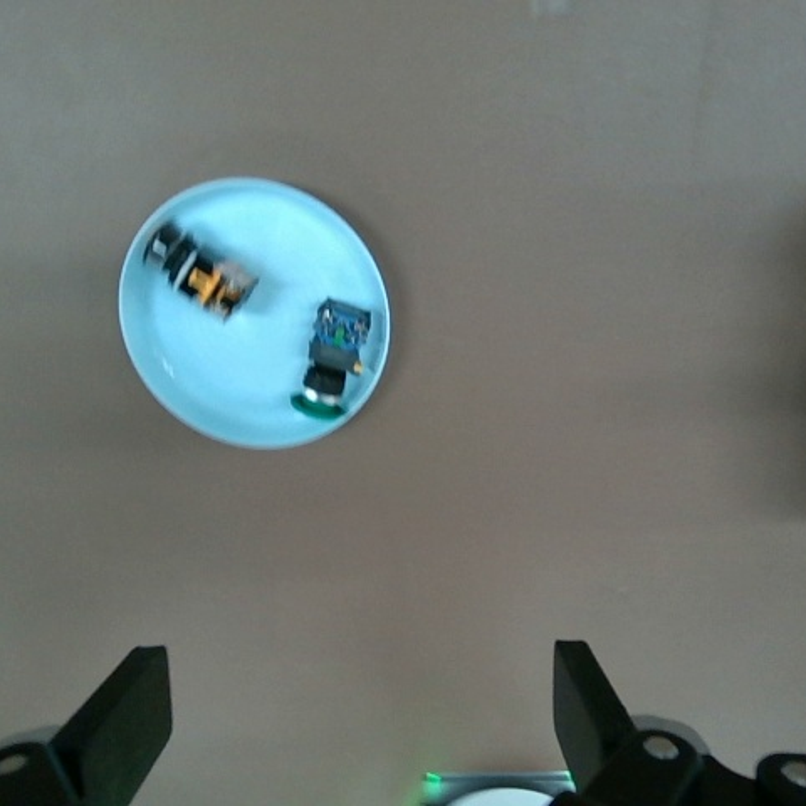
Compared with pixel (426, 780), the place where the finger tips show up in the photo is higher.
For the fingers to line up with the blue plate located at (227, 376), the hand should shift 0.12 m left.
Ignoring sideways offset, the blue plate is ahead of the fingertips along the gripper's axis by 0.32 m.
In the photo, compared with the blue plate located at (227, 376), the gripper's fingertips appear lower.
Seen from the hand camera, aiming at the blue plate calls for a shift up.
